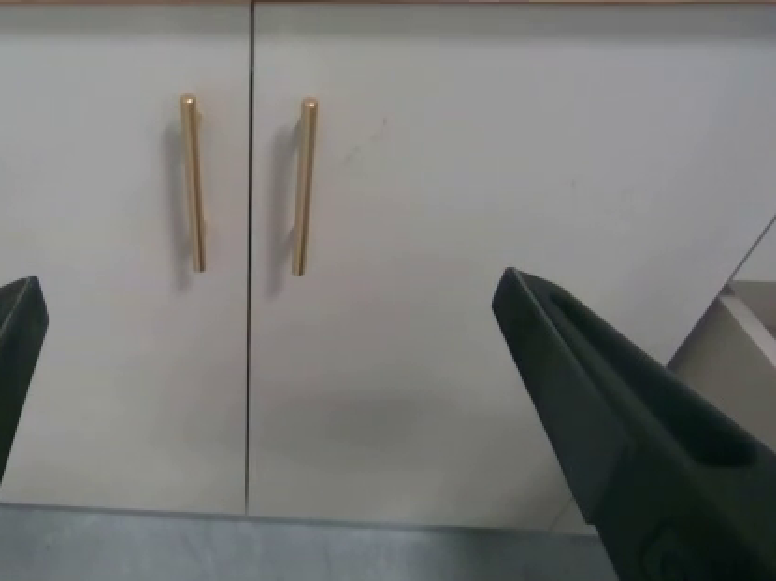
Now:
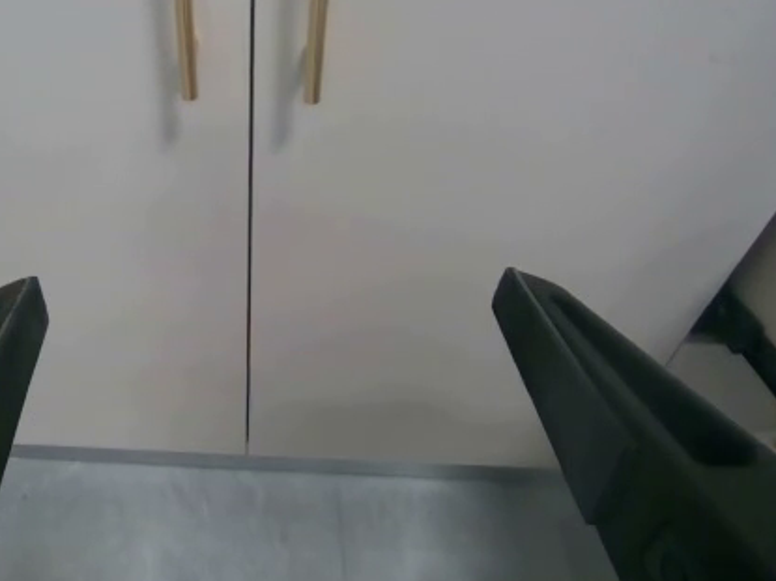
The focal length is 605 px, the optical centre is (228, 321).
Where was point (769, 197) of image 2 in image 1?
[684, 333]
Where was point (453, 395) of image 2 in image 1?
[426, 472]
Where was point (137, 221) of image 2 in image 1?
[154, 344]
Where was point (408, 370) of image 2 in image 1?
[386, 454]
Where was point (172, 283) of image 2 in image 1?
[183, 388]
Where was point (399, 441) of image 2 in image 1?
[380, 507]
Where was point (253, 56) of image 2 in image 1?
[251, 234]
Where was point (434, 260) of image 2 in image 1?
[405, 375]
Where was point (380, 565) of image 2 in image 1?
out of view
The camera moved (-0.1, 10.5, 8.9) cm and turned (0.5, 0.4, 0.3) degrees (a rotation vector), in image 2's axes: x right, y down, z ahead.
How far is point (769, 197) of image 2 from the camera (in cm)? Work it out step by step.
Same point in image 1: (684, 333)
Lens distortion: too large to triangulate
Estimated depth ~ 43.8 cm
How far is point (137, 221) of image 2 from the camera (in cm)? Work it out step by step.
Same point in image 1: (154, 344)
Lens distortion: small
Corrected for the turn = (154, 344) rotated by (-0.5, -0.4, -0.3) degrees = (150, 350)
Disparity in y = 350 - 221 = 129 px
Pixels from centre = 350 - 321 = 29 px
Depth = (focal length * move down - pixels from centre * move ahead) / disparity = (605 * 10.5 - 29 * 8.9) / 129 = (6352.5 - 258.1) / 129 = 6094.4 / 129 = 47.2 cm
